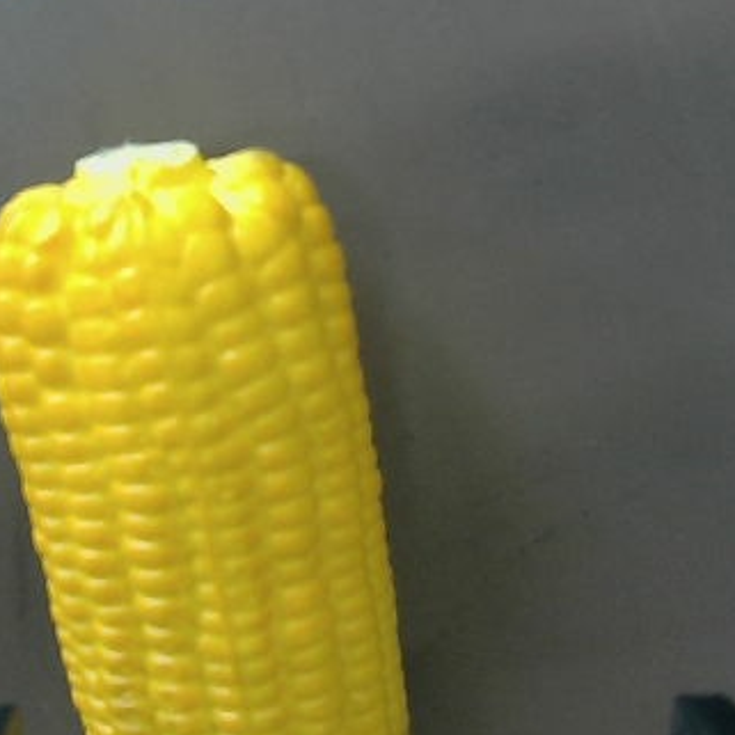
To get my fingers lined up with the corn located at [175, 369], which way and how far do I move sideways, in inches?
left by 0.9 inches
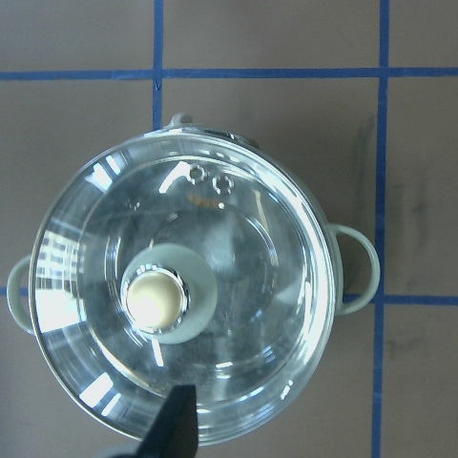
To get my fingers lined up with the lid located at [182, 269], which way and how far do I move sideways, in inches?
left by 3.4 inches
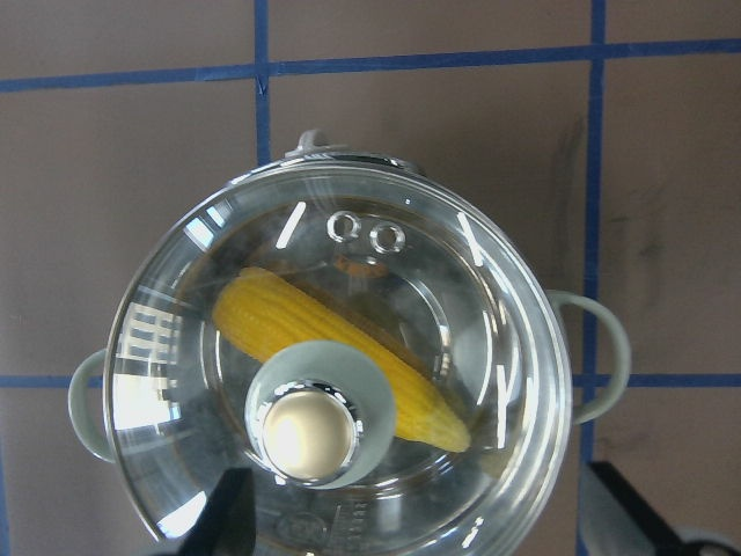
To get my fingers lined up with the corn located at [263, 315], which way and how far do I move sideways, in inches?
left by 3.1 inches
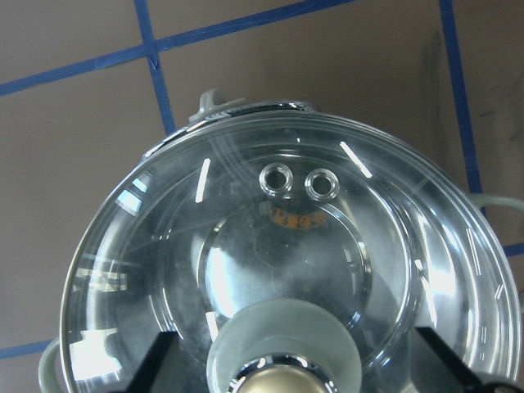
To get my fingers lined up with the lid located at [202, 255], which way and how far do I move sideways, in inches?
left by 2.1 inches
